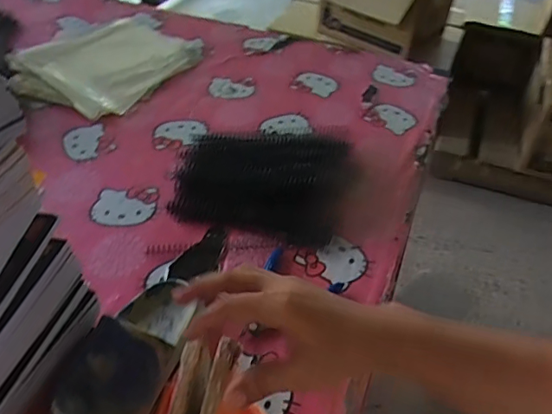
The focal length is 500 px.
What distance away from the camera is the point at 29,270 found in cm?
42.8

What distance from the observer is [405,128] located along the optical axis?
78.5 centimetres

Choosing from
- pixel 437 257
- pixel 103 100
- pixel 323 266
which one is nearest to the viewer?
pixel 323 266

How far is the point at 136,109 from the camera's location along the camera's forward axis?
2.571 ft

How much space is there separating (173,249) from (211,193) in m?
0.089

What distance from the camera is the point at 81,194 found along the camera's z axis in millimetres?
644

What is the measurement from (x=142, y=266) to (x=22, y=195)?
201 millimetres

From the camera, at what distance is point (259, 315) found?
0.328 metres

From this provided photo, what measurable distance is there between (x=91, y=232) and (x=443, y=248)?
141.2 cm

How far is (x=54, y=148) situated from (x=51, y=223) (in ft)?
0.948

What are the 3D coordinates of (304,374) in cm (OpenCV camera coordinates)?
(1.8, 10.9, 32.6)

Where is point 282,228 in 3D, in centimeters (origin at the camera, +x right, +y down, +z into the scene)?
(0.8, 2.6, 61.4)

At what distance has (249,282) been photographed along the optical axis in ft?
1.140

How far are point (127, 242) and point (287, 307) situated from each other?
327 millimetres

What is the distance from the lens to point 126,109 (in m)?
0.781

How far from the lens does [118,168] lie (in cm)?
68.8

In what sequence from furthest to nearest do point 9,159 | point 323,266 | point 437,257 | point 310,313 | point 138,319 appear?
point 437,257, point 323,266, point 138,319, point 9,159, point 310,313

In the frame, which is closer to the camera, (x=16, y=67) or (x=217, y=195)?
(x=217, y=195)

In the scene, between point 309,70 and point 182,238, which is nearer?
point 182,238

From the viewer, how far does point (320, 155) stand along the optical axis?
65.9 centimetres

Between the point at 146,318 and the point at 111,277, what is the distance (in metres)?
0.078

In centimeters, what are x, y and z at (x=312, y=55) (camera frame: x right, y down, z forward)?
(6.8, -27.9, 92.8)

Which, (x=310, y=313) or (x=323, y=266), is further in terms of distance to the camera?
(x=323, y=266)
